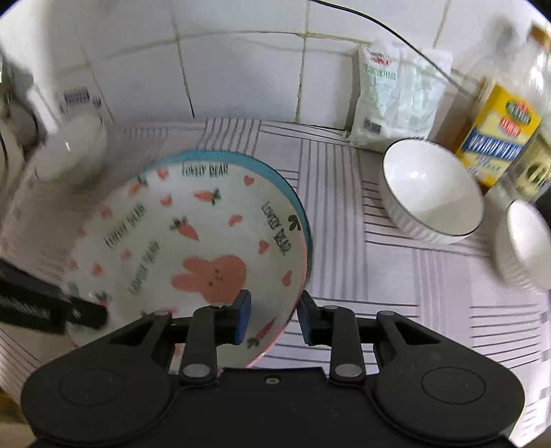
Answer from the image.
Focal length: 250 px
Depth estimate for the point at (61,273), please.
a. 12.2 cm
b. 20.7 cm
b.
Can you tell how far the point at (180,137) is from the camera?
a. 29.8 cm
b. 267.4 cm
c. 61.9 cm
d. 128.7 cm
a.
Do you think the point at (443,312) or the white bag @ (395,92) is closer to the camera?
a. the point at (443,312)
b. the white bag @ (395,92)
a.
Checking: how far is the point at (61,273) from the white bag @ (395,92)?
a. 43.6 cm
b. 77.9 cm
a.
